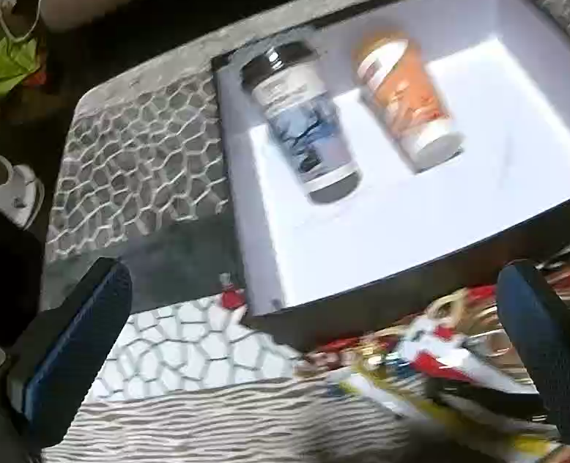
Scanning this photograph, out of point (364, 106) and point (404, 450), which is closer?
point (404, 450)

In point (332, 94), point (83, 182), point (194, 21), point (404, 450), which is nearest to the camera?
point (404, 450)

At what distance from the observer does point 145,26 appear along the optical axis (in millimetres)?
1092

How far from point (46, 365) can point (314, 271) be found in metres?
0.355

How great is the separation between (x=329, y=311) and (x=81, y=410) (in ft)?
1.035

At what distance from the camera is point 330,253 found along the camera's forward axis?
0.426 m

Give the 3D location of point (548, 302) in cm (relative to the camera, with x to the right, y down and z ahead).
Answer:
(5.5, 1.8, 8.4)

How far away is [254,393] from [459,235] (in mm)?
231

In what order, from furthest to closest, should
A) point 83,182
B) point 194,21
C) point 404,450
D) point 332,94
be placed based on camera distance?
point 194,21
point 83,182
point 332,94
point 404,450

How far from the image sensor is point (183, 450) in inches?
15.05

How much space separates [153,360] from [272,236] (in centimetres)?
17.6

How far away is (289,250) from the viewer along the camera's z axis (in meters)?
0.440

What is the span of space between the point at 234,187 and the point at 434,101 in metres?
0.199

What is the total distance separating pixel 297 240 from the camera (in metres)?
0.443

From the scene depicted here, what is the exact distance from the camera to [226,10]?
108.6cm

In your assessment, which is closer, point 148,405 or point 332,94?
point 148,405

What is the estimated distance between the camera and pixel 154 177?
0.540m

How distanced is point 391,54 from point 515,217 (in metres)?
0.199

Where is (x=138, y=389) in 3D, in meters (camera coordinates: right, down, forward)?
(-0.146, 0.164, 0.422)

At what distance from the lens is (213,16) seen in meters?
1.099

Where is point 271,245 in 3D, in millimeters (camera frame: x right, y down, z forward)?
(-13, 14, 439)

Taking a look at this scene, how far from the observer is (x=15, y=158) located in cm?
135.3
